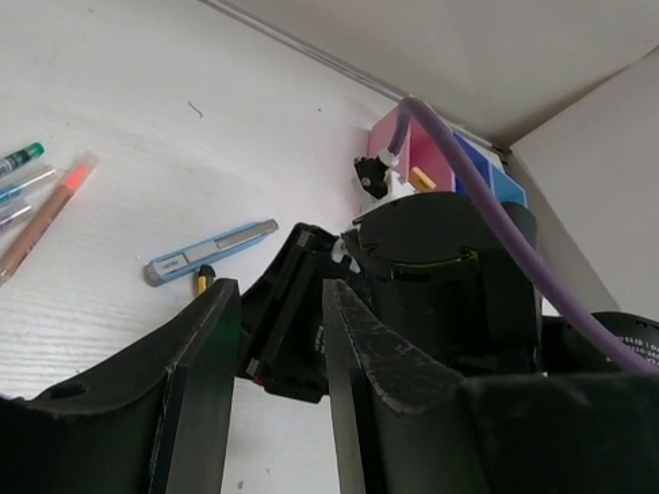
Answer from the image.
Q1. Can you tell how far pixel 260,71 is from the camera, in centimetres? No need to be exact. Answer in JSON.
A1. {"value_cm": 59}

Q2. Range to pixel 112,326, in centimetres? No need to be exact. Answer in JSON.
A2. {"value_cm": 35}

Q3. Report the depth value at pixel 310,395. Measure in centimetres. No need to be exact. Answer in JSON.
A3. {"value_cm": 32}

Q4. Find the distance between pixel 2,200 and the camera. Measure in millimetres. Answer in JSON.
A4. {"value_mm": 327}

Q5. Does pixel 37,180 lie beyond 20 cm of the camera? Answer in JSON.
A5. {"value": true}

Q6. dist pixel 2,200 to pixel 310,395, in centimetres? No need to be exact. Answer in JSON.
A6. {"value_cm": 23}

